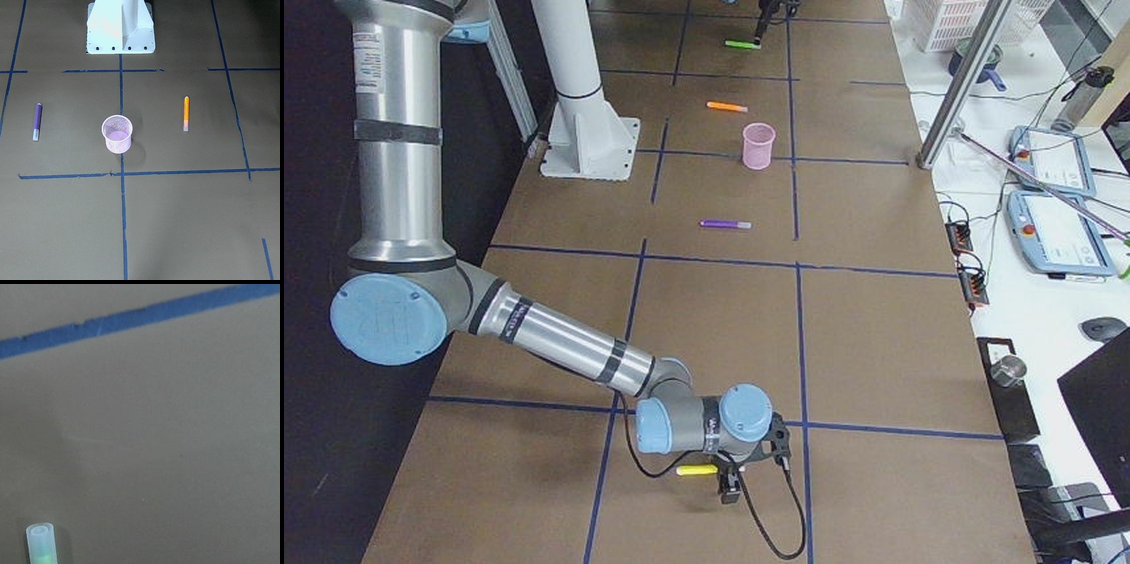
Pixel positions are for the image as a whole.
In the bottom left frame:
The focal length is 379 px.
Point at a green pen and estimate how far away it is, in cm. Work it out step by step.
Position in the image: (45, 562)
Opposite edges: (30, 563), (57, 560)
Apparent size = √((57 − 30)² + (563 − 560)²) = 27 px
Actual size ≈ 1.6 cm
Depth = focal length × actual size ÷ apparent size = 379 × 1.6 ÷ 27 = 22.5 cm
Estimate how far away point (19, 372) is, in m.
0.21
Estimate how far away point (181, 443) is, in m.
0.22
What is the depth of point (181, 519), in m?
0.23
